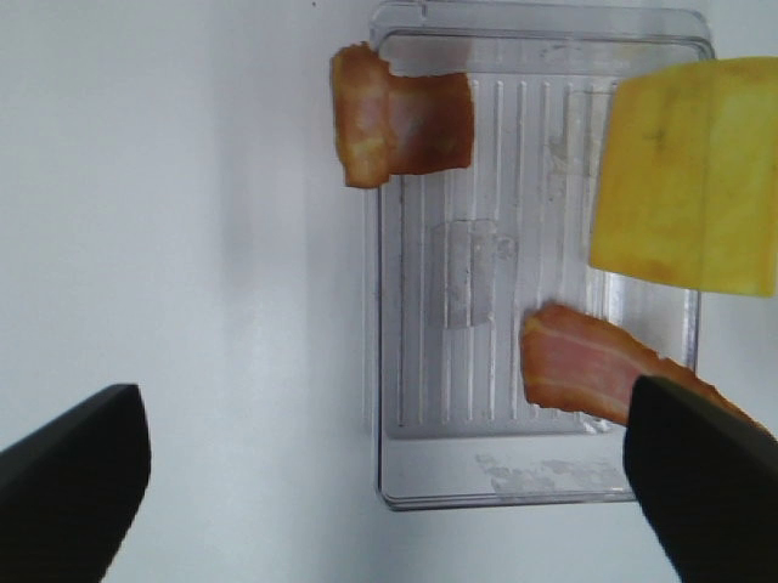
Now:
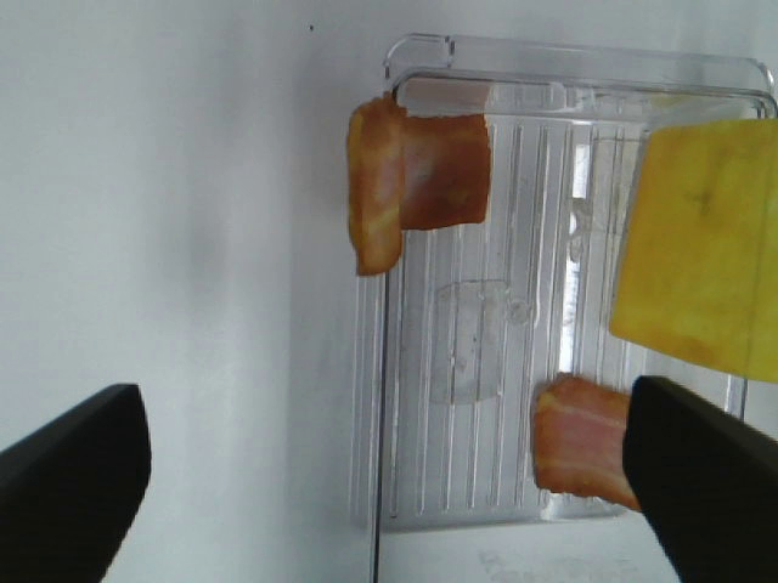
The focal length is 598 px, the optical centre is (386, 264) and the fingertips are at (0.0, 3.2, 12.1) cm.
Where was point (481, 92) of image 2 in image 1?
[462, 52]
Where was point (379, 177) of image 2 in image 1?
[361, 110]
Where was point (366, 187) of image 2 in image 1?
[348, 115]
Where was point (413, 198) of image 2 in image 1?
[406, 147]
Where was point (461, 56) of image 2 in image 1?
[433, 16]
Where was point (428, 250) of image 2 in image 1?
[422, 195]
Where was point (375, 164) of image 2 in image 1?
[356, 98]
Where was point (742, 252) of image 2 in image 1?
[690, 180]
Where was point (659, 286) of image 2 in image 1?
[626, 218]
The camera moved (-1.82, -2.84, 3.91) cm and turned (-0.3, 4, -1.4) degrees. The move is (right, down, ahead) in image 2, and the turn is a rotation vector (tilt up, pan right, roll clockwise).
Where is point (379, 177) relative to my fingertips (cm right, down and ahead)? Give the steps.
In image 1: (361, 110)
Lens distortion: small
Without the rotation = (361, 110) rotated by (0.3, -4, 1.4) degrees = (323, 105)
Shift in y = 105 − 177 = -72 px
Pixels from centre = 105 − 264 = -159 px
Depth = (focal length × move down − pixels from centre × move ahead) ÷ shift = (598 × (-2.84) − (-159) × 3.91) ÷ (-72) = (-1698.32 − (-621.69)) ÷ (-72) = -1076.63 ÷ (-72) = 15.0 cm
Right of the camera = (x − centre x) × depth ÷ focal length = (379 − 386) × 15.0 ÷ 598 = -0.2 cm
Down from the camera = (y − centre y) × depth ÷ focal length = (177 − 264) × 15.0 ÷ 598 = -2.2 cm
Offset = (right, down, depth) − fingertips = (-0.2, -2.2, 15.0) − (0.0, 3.2, 12.1) = (-0.2, -5.4, 2.9) cm
Between the fingers? no
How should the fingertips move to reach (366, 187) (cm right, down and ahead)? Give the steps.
In image 1: (348, 115)
Lens distortion: small
Without the rotation = (348, 115) rotated by (0.3, -4, 1.4) degrees = (309, 109)
Shift in y = 109 − 187 = -78 px
Pixels from centre = 109 − 264 = -155 px
Depth = (focal length × move down − pixels from centre × move ahead) ÷ shift = (598 × (-2.84) − (-155) × 3.91) ÷ (-78) = (-1698.32 − (-606.05)) ÷ (-78) = -1092.27 ÷ (-78) = 14.0 cm
Right of the camera = (x − centre x) × depth ÷ focal length = (366 − 386) × 14.0 ÷ 598 = -0.5 cm
Down from the camera = (y − centre y) × depth ÷ focal length = (187 − 264) × 14.0 ÷ 598 = -1.8 cm
Offset = (right, down, depth) − fingertips = (-0.5, -1.8, 14.0) − (0.0, 3.2, 12.1) = (-0.5, -5.0, 1.9) cm
Between the fingers? no
